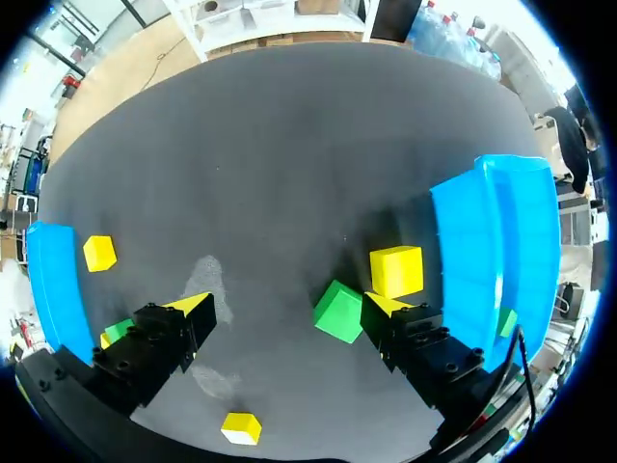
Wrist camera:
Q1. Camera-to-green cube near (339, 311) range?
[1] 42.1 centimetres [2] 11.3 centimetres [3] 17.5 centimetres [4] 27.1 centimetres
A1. [2] 11.3 centimetres

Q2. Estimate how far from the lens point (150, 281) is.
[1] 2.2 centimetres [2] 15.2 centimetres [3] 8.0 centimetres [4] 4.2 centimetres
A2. [2] 15.2 centimetres

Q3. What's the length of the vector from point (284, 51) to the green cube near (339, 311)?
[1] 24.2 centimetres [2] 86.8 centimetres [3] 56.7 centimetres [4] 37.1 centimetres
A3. [1] 24.2 centimetres

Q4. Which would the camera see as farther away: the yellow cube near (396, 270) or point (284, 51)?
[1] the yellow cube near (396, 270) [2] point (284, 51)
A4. [2] point (284, 51)

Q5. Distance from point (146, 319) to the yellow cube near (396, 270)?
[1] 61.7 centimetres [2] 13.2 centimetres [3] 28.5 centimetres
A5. [2] 13.2 centimetres

